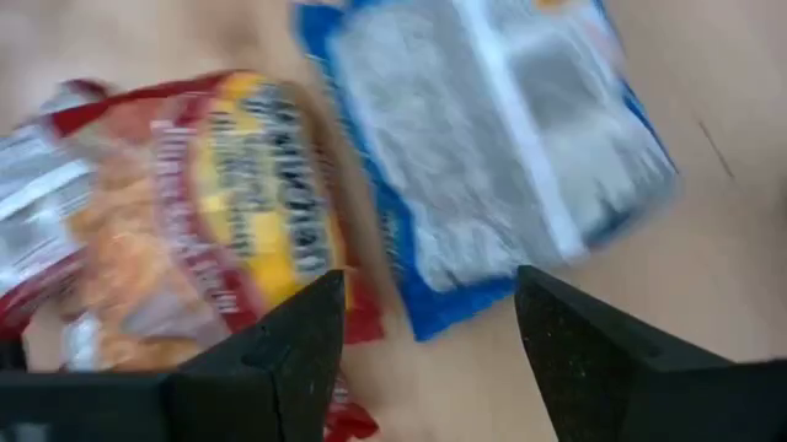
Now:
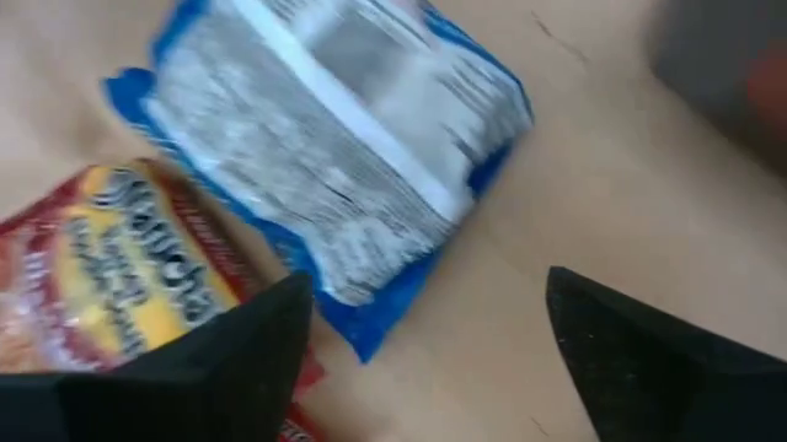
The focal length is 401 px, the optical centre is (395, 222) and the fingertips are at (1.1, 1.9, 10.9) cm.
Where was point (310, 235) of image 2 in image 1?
[422, 214]
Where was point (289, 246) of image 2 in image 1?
[396, 215]
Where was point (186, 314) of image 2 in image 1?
[296, 238]
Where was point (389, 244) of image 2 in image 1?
[492, 253]
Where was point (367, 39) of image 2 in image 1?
[565, 82]
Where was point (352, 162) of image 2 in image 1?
[501, 174]
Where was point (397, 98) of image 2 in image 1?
[570, 141]
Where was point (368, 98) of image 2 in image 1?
[544, 129]
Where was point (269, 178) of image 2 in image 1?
[415, 154]
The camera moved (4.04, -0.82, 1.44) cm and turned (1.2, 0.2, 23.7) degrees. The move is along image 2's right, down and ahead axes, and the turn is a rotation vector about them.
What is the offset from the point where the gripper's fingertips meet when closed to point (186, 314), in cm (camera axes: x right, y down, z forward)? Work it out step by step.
Same point in image 1: (296, 238)
Lens distortion: small
Corrected for the turn = (296, 238) rotated by (-1.2, -0.2, -23.7) degrees = (311, 285)
Disparity in x = 311 - 186 = 125 px
Pixels from centre = 311 - 395 = -84 px
Depth = (focal length * move right - pixels from centre * move ahead) / disparity = (401 * 4.04 - (-84) * 1.44) / 125 = (1620.04 - (-120.96)) / 125 = 1741 / 125 = 13.9 cm
Right of the camera = (x - centre x) * depth / focal length = (186 - 395) * 13.9 / 401 = -7.2 cm
Down from the camera = (y - centre y) * depth / focal length = (314 - 222) * 13.9 / 401 = 3.2 cm
Offset = (right, down, depth) - fingertips = (-7.2, 3.2, 13.9) - (1.1, 1.9, 10.9) = (-8.3, 1.3, 3.0) cm
Between the fingers? no
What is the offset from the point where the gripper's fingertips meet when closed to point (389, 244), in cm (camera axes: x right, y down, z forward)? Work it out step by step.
Same point in image 1: (492, 253)
Lens distortion: small
Corrected for the turn = (492, 253) rotated by (-1.2, -0.2, -23.7) degrees = (497, 220)
Disparity in x = 497 - 389 = 108 px
Pixels from centre = 497 - 395 = 102 px
Depth = (focal length * move right - pixels from centre * move ahead) / disparity = (401 * 4.04 - 102 * 1.44) / 108 = (1620.04 - 146.88) / 108 = 1473.16 / 108 = 13.6 cm
Right of the camera = (x - centre x) * depth / focal length = (389 - 395) * 13.6 / 401 = -0.2 cm
Down from the camera = (y - centre y) * depth / focal length = (244 - 222) * 13.6 / 401 = 0.7 cm
Offset = (right, down, depth) - fingertips = (-0.2, 0.7, 13.6) - (1.1, 1.9, 10.9) = (-1.3, -1.2, 2.7) cm
Between the fingers? no
